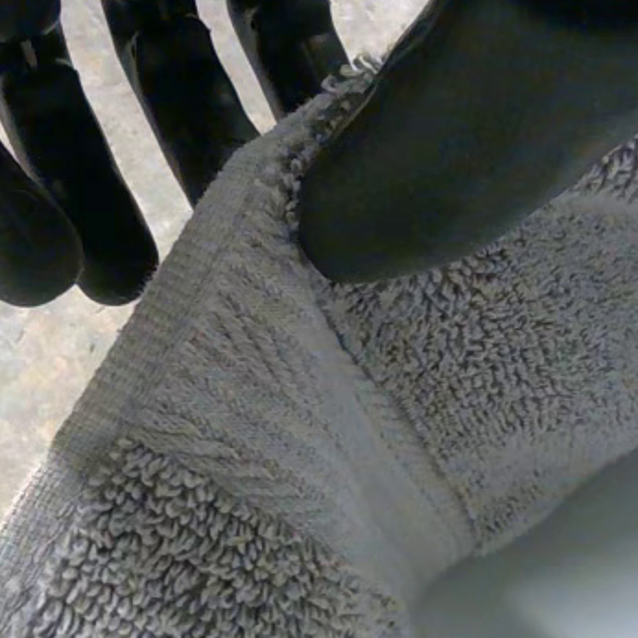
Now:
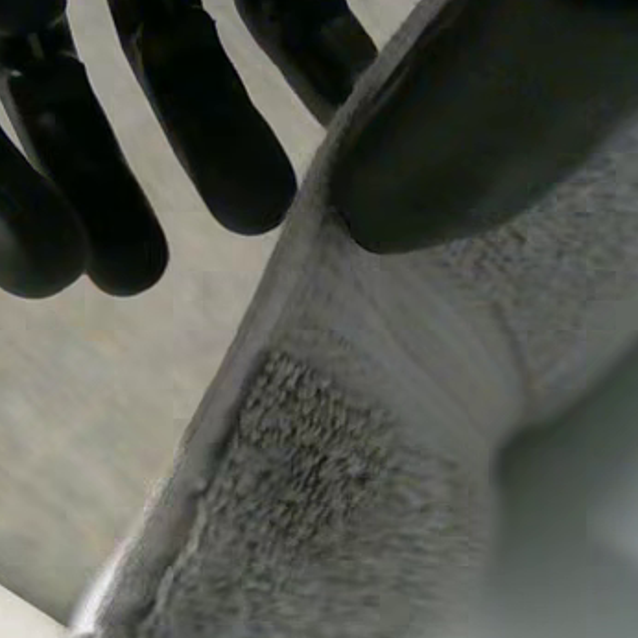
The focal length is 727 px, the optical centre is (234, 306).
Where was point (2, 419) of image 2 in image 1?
out of view
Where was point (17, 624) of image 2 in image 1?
out of view
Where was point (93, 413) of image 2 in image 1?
out of view
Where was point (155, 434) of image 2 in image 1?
[8, 492]
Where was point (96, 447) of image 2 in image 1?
out of view
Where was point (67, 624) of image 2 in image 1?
out of view
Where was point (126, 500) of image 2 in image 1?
out of view
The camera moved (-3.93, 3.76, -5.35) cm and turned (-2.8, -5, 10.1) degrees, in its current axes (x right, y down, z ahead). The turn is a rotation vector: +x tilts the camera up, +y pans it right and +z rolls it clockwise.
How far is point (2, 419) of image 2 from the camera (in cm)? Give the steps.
Same point in image 1: out of view, so can't triangulate
Depth by eye ≈ 71.6 cm
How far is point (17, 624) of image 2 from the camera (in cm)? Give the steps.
Same point in image 1: out of view, so can't triangulate
Depth by eye ≈ 68.7 cm
